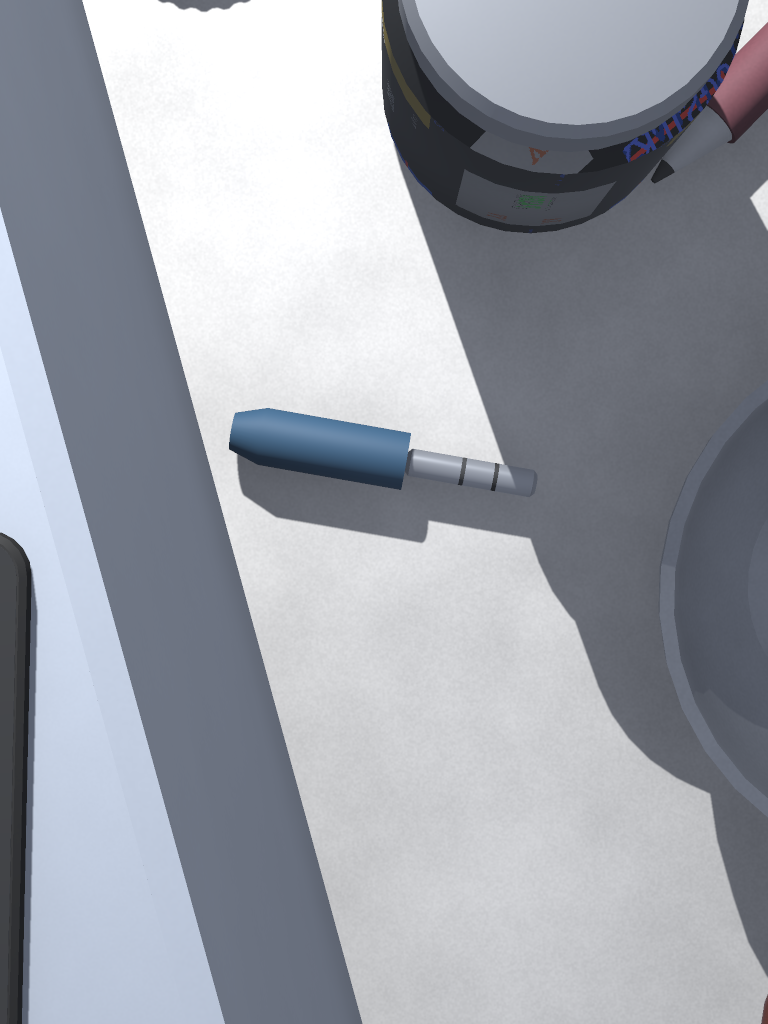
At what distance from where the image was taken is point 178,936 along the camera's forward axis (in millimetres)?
210

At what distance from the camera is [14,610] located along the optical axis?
0.37m

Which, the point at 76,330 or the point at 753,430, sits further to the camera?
the point at 753,430

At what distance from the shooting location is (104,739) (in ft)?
1.24

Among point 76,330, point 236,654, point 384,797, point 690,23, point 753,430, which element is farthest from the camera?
point 384,797

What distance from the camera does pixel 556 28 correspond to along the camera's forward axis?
0.28m

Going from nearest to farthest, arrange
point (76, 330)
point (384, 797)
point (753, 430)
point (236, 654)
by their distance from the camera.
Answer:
point (76, 330)
point (236, 654)
point (753, 430)
point (384, 797)

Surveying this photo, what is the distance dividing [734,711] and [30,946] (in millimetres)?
170

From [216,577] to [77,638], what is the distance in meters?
0.06

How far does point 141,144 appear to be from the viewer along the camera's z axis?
0.38 m

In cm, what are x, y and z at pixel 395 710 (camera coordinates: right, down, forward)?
(0.3, 4.6, 37.9)

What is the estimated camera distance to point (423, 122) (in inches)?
12.24

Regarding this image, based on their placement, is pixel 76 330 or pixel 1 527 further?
pixel 1 527

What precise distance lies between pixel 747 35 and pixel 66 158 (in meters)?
0.18

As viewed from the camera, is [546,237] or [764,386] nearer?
[764,386]

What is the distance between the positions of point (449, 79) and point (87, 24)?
0.13 meters

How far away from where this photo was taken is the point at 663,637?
0.34 meters

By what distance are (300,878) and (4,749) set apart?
7.9cm

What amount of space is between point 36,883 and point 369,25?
0.21 meters

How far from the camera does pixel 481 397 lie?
0.38 meters

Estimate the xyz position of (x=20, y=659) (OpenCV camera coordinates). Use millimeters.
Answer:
(-82, 33, 369)

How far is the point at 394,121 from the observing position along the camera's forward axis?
35.0 cm

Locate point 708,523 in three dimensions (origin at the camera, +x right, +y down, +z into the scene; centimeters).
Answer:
(7.2, 0.3, 36.2)
